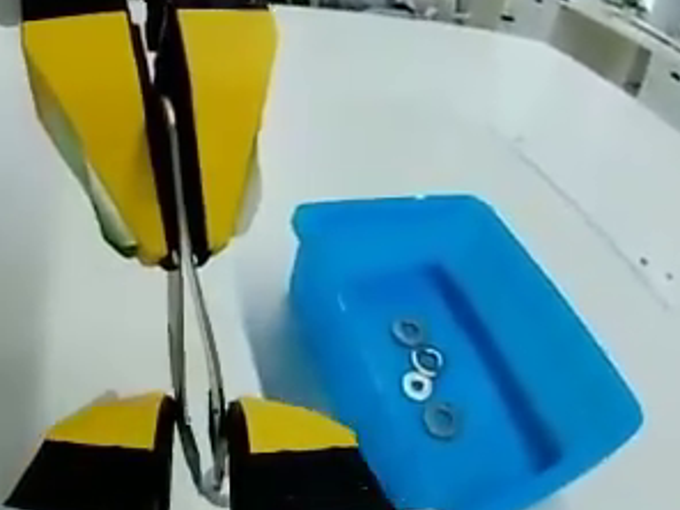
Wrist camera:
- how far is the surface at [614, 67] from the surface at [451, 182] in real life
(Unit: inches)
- 121.4 in
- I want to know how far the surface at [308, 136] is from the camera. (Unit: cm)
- 40.8 cm
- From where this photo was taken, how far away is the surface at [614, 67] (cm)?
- 268.4 cm
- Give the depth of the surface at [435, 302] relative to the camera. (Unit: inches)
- 11.3 in
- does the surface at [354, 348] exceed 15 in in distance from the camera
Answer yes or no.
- no
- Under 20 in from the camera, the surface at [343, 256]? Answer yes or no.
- yes
